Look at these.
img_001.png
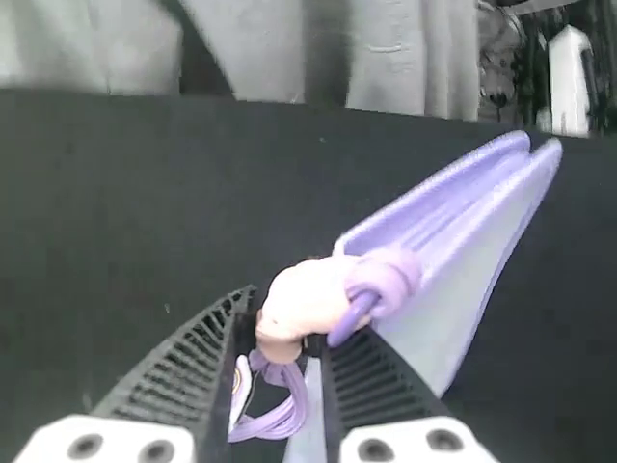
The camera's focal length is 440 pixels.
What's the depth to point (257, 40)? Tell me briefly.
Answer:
Around 573 mm.
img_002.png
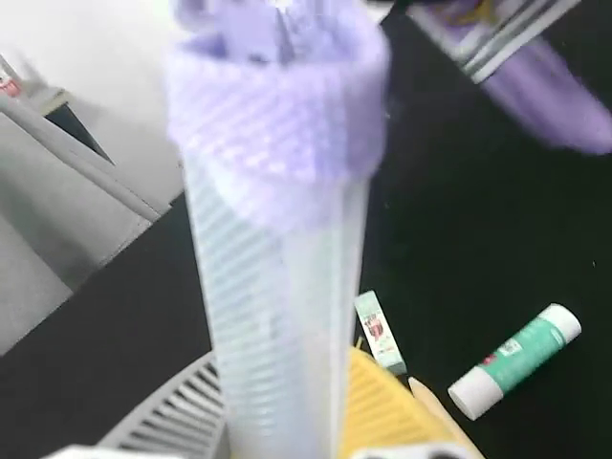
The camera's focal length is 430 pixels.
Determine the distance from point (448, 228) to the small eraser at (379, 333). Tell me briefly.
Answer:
They're about 104 mm apart.
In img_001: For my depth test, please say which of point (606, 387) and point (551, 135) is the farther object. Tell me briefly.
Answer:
Point (551, 135), I'd say.
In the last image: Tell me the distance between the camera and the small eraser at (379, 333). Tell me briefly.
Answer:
It's roughly 300 mm from the lens.
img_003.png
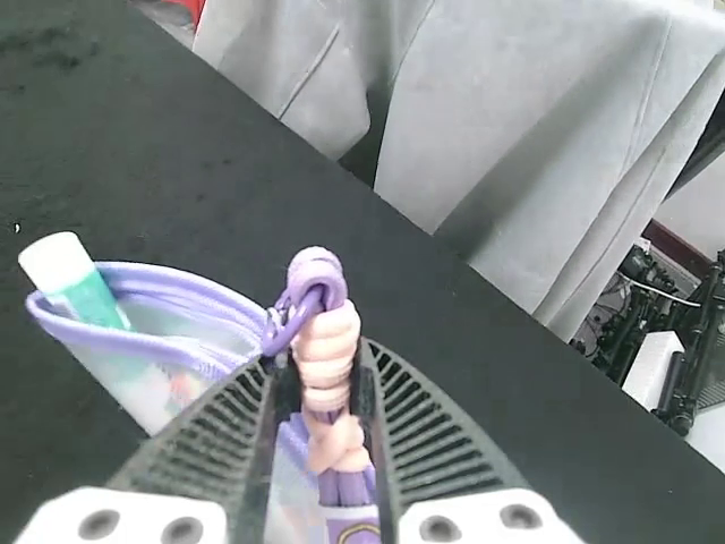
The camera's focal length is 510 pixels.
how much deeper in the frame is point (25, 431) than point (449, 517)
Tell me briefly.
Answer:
It's 260 mm deeper.
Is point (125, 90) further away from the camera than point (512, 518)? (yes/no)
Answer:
yes
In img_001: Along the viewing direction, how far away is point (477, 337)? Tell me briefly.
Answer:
About 319 mm.
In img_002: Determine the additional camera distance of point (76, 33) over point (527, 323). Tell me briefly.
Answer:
The gap is 1280 mm.
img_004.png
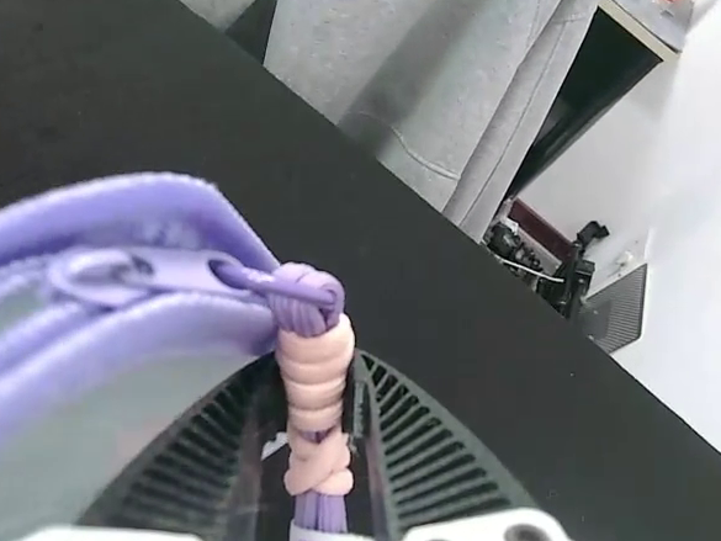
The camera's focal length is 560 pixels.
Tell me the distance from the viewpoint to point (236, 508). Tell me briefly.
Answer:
The camera is 94 mm from point (236, 508).
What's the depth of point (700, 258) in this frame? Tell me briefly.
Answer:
Around 1140 mm.
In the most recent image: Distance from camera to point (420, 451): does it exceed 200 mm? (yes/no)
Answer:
no
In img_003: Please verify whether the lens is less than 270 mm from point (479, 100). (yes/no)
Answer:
no
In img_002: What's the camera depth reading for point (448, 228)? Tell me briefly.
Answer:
About 342 mm from the camera.
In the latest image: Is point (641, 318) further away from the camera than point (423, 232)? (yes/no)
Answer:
yes
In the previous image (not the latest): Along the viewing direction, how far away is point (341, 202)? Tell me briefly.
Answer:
It's roughly 514 mm from the lens.
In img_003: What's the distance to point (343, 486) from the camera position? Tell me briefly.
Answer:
134 mm or so.
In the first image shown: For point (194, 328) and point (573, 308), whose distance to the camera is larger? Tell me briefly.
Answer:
Point (573, 308) is further away.
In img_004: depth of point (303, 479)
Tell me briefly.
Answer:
Estimated at 135 mm.
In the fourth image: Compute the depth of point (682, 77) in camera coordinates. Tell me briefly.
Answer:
The depth is 1452 mm.
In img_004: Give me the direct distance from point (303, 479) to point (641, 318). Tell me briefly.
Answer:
1194 mm
